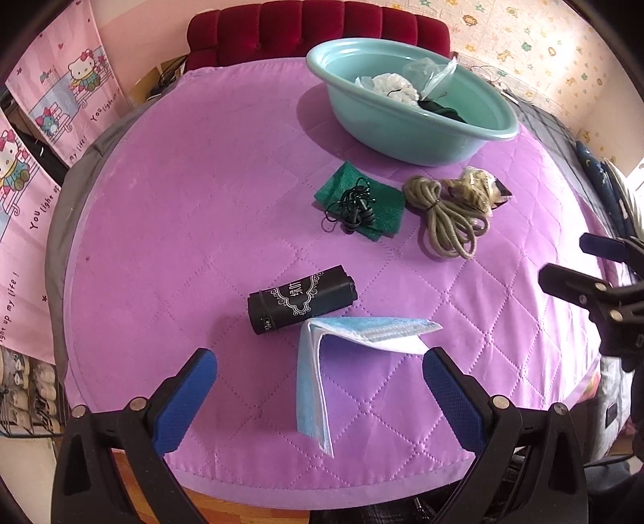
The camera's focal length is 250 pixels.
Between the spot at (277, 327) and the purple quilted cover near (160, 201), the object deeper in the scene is the purple quilted cover near (160, 201).
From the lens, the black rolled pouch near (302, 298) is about 17.1 centimeters away.
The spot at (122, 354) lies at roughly 17.0 centimeters from the camera.
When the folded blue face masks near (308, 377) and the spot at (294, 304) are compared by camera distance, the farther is the spot at (294, 304).
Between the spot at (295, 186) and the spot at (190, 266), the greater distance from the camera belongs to the spot at (295, 186).
